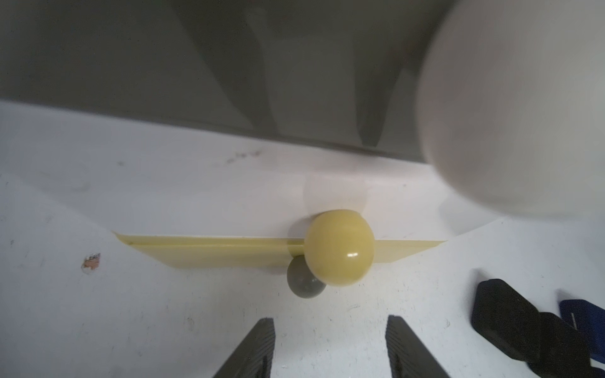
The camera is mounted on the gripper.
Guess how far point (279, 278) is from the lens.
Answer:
Close to 7.1 inches.
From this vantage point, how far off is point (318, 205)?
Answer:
The camera is 3.7 inches from point (318, 205).
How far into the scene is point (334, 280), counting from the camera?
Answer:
It's roughly 3.8 inches from the lens.
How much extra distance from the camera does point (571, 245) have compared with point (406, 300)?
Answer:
4.3 inches behind.
